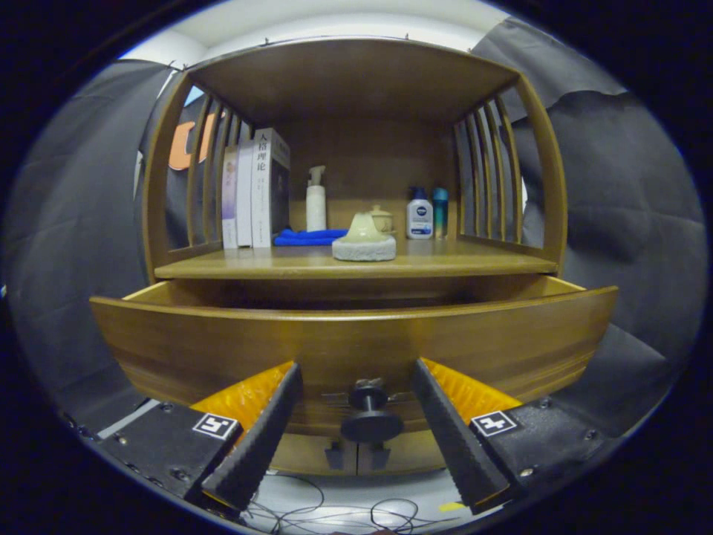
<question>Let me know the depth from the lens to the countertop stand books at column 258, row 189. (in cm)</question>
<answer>38.8</answer>
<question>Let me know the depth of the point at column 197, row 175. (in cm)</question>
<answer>29.8</answer>
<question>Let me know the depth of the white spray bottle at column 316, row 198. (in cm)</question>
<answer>50.5</answer>
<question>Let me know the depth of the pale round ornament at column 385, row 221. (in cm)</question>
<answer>48.6</answer>
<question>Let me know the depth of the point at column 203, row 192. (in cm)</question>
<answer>33.9</answer>
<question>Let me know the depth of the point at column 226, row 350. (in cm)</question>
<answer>14.3</answer>
